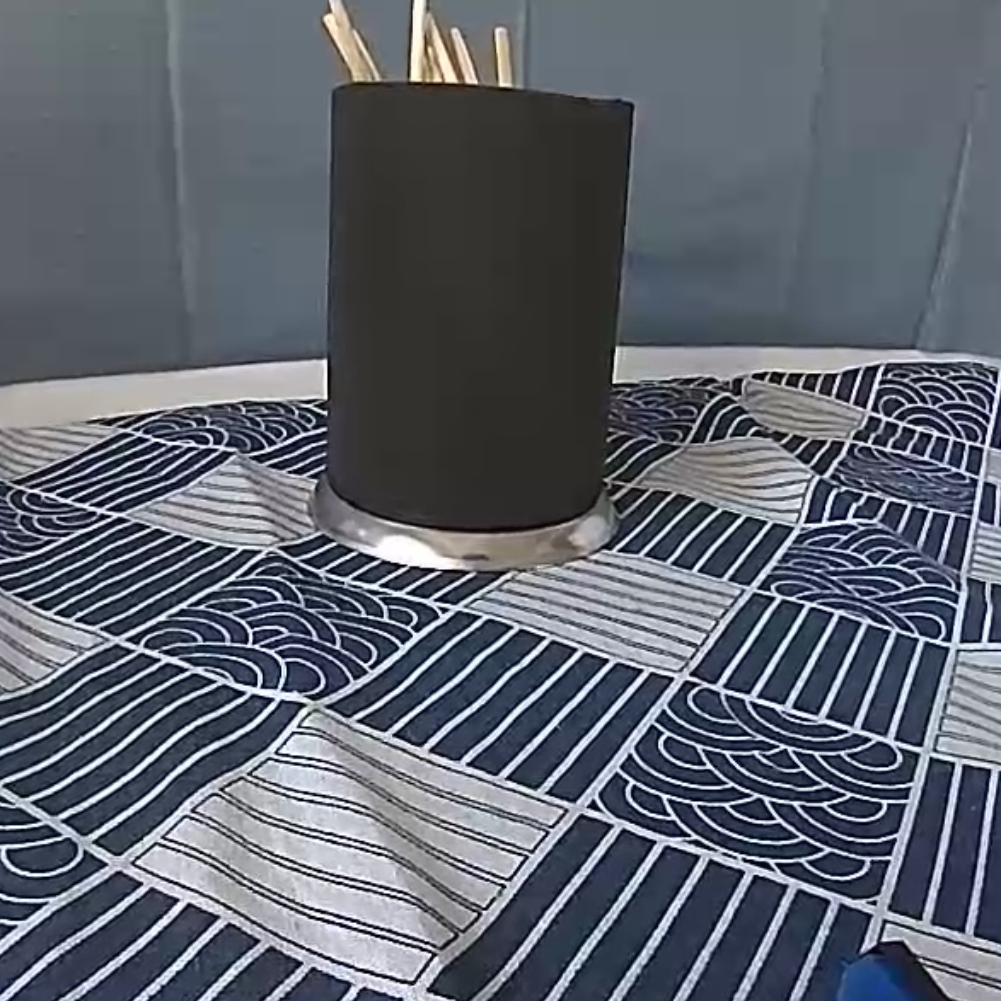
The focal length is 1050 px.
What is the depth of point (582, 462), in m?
0.37
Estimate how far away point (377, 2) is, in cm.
50.1
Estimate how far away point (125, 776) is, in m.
0.25
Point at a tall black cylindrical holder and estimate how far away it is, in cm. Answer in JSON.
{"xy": [481, 205], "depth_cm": 31.2}
